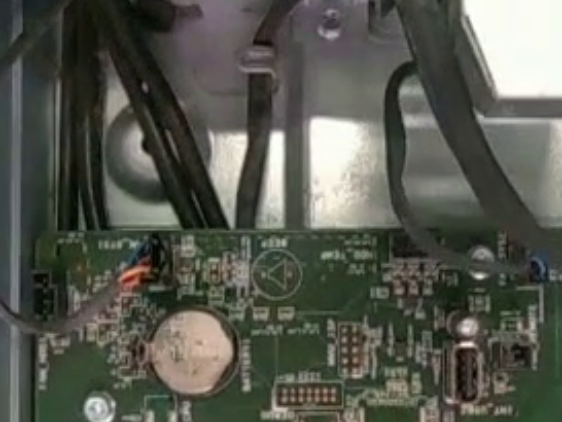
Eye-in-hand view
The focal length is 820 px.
lens-to-board @ (373,418) distance: 198 mm
3D dist the point at (188,235) to the board @ (373,418): 65 mm
viewer distance to the point at (254,5): 228 mm
range offset the point at (188,235) behind the point at (478,161): 67 mm
